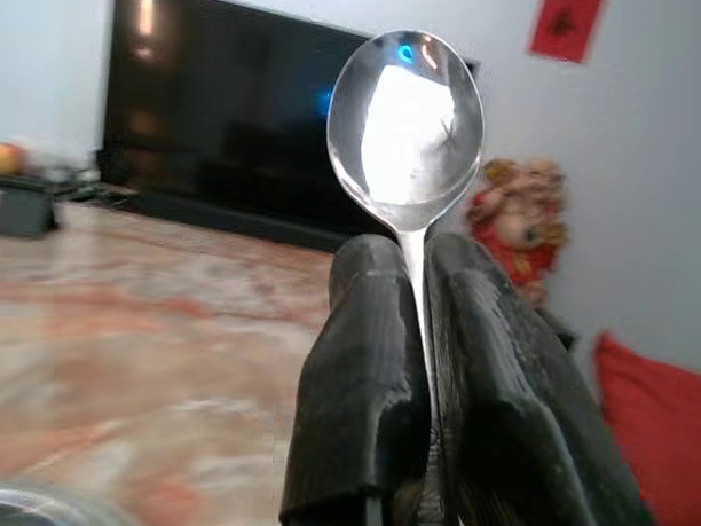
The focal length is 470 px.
Query: whats closer to the camera the spoon at (407, 119) or the surface at (265, 409)
Result: the spoon at (407, 119)
Query: How far is the surface at (408, 226) from the spoon at (407, 119)?
Result: approx. 28 mm
Query: I want the one farther from the camera, the surface at (612, 397) or the surface at (611, 439).
Result: the surface at (612, 397)
